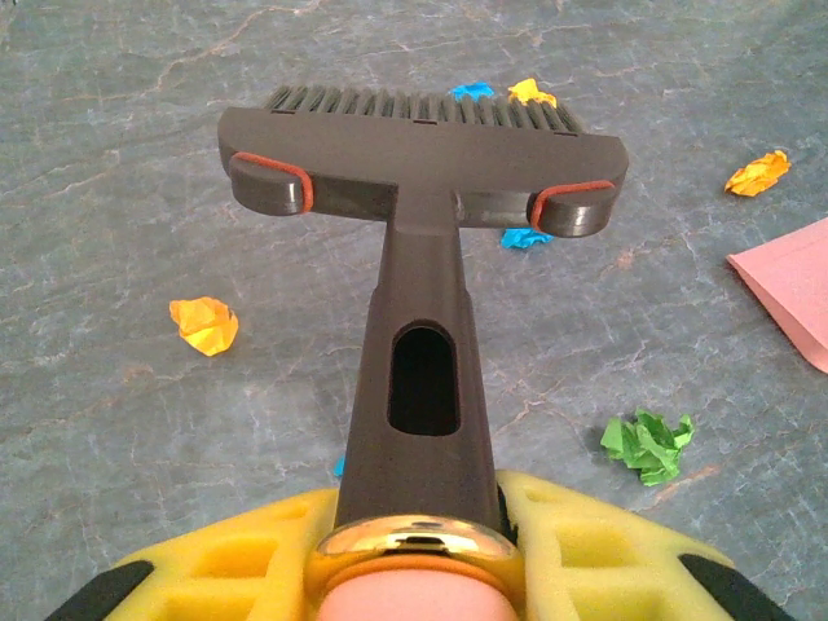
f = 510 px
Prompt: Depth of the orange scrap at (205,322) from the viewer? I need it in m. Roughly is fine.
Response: 0.35 m.

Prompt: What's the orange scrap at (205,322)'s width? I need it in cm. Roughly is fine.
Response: The orange scrap at (205,322): about 4 cm.

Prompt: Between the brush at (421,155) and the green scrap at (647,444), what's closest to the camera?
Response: The brush is closer to the camera.

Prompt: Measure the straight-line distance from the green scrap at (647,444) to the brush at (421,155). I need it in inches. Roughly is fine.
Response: approx 10 in

